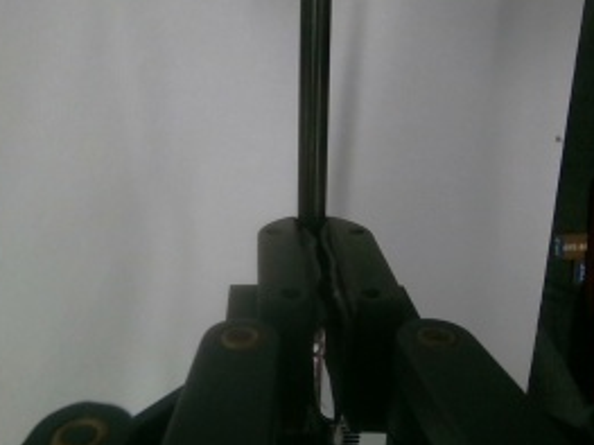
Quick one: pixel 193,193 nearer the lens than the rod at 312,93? Nope.
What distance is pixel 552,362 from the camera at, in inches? Its depth is about 10 in.
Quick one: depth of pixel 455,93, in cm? 19 cm or so.
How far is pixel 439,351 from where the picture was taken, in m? 0.07 m or so.
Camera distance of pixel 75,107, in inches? Estimated at 7 in.
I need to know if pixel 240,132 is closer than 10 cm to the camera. Nope.
